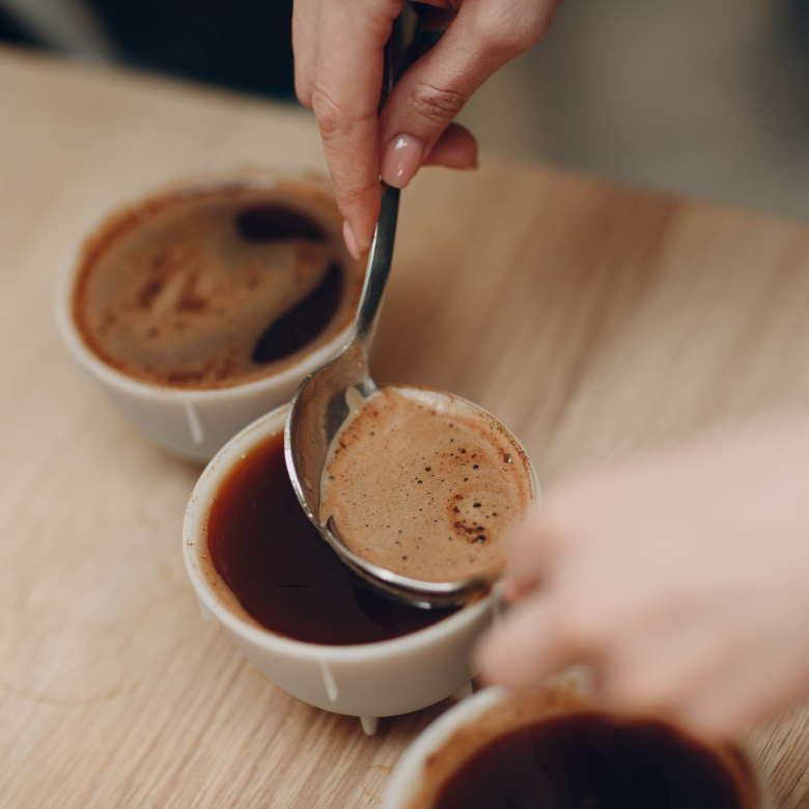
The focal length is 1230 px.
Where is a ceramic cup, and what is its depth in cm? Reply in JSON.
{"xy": [332, 665], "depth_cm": 29.0}
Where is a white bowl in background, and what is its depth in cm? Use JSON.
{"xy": [183, 406], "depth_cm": 35.5}
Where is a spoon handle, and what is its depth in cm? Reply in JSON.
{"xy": [378, 272], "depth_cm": 35.8}
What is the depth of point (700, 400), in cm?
39.4
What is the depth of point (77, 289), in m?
0.398
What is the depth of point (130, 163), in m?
0.493
